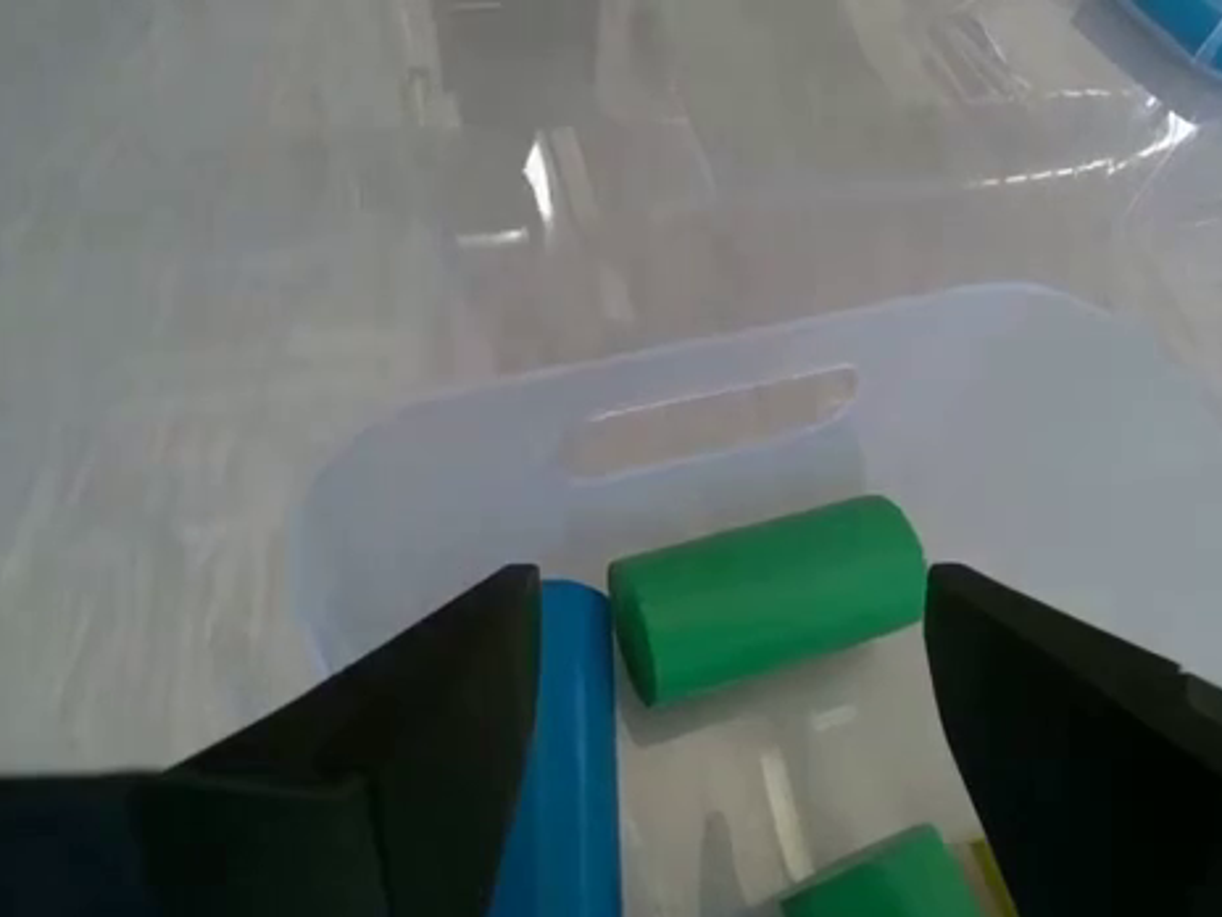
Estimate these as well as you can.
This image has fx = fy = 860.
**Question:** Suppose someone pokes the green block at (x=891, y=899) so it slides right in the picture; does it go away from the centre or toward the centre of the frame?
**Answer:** Away from the centre

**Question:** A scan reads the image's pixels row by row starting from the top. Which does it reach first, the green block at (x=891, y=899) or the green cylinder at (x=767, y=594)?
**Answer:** The green cylinder

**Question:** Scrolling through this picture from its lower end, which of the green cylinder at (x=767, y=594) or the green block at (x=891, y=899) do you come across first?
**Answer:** The green block

